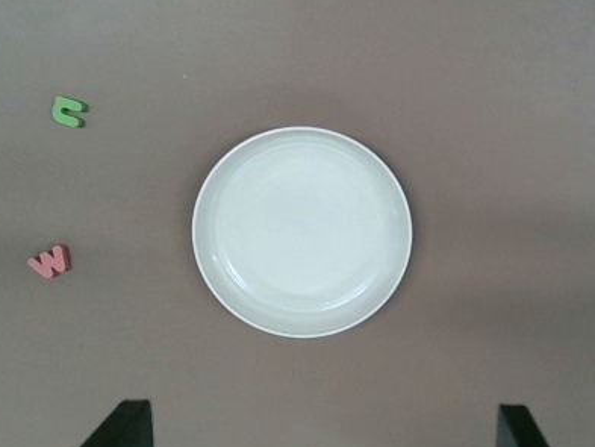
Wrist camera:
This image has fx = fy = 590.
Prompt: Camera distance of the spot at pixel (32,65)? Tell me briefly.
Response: Seen from the camera, the spot at pixel (32,65) lies at a depth of 54.3 centimetres.

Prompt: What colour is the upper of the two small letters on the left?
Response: Green

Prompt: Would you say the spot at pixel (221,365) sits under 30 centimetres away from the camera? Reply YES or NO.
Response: NO

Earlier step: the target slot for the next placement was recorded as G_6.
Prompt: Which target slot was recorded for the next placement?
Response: The recorded target slot was G_6.

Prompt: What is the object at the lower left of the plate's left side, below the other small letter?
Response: It is a small toy letter that looks like a W.

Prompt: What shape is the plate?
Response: The plate is round.

